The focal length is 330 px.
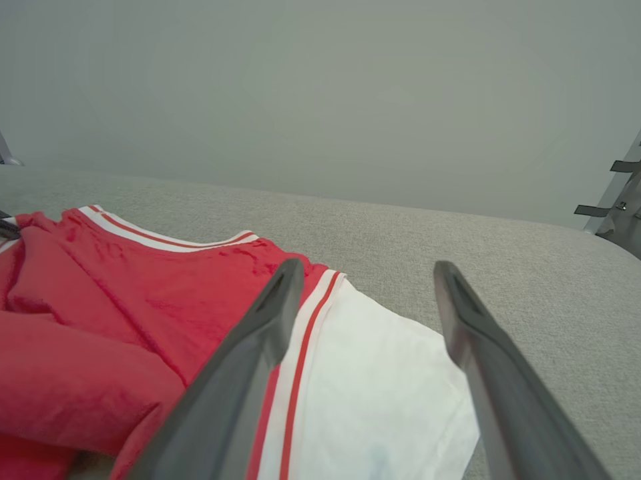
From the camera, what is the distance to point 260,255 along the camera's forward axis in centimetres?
26.0

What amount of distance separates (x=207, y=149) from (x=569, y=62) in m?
0.611

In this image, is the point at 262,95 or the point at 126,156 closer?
the point at 262,95

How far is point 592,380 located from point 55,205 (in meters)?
0.464

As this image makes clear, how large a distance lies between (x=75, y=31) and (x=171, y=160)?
9.45 inches

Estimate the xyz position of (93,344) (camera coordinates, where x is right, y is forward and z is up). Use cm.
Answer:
(-10.0, 15.3, -4.6)

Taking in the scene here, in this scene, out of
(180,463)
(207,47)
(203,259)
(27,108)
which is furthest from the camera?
(27,108)

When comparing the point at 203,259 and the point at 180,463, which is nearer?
the point at 180,463

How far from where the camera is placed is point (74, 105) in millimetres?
622

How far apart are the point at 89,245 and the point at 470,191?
0.562 m

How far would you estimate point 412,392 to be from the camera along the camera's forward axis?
17.9 cm

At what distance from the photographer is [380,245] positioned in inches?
11.93

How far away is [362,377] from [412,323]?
0.056m

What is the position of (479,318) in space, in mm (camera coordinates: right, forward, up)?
(39, 77, -19)

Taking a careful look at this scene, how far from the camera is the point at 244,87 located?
1.804ft

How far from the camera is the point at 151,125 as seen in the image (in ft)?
2.025

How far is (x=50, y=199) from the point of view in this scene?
340 millimetres

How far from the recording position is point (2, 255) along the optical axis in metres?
0.243

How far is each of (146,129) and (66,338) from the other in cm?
57.1

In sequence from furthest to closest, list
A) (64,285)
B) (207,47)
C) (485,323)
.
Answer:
(207,47) > (64,285) > (485,323)

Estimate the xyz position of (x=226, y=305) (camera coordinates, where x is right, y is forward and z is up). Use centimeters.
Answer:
(-6.0, 21.9, -4.2)

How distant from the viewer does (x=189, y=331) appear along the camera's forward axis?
20.3 centimetres

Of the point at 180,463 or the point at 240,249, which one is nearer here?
the point at 180,463
